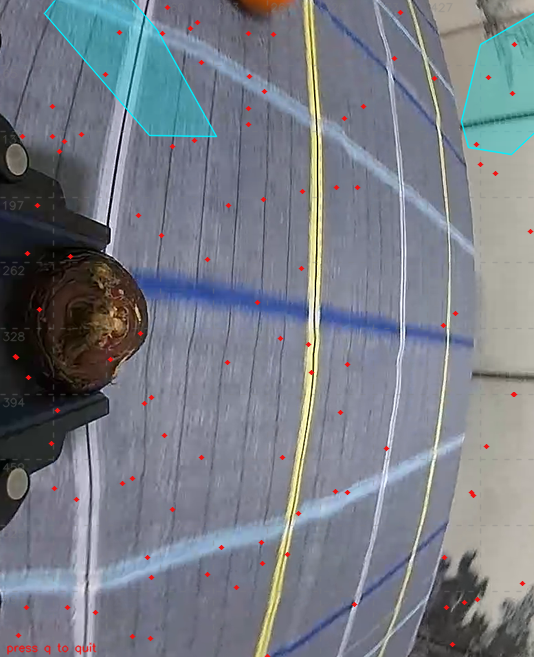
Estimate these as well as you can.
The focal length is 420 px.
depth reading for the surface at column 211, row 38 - 155 mm
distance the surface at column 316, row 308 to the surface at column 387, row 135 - 161 mm
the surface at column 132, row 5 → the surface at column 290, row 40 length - 103 mm
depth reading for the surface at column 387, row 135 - 276 mm
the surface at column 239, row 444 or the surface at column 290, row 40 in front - The surface at column 239, row 444
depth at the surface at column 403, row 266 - 285 mm
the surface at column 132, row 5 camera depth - 125 mm
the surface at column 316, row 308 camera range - 207 mm
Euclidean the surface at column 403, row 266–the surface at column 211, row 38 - 195 mm
